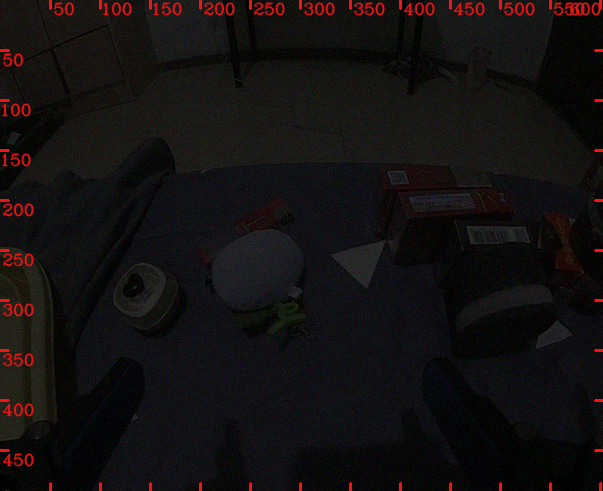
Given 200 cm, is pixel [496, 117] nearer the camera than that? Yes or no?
yes

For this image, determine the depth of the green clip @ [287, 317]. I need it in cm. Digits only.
19.1

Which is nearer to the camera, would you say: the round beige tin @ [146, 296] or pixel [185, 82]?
round beige tin @ [146, 296]

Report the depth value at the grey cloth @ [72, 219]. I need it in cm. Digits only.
25.3

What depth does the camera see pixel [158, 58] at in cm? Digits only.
164.6

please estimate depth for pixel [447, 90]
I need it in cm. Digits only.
150.1

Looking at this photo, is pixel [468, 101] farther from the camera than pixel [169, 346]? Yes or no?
yes

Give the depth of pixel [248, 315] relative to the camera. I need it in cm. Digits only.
20.3

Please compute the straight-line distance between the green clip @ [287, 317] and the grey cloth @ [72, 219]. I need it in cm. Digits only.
22.6

